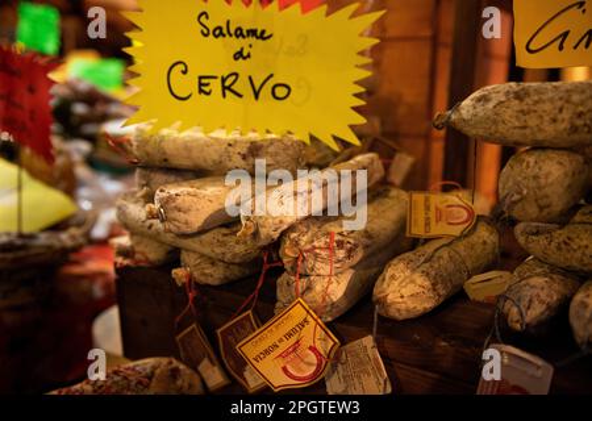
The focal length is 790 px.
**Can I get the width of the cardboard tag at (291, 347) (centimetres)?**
6.1 cm.

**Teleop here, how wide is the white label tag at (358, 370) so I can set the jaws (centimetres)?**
4.7 cm.

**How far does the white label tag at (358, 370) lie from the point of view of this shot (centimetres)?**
62.8 cm.

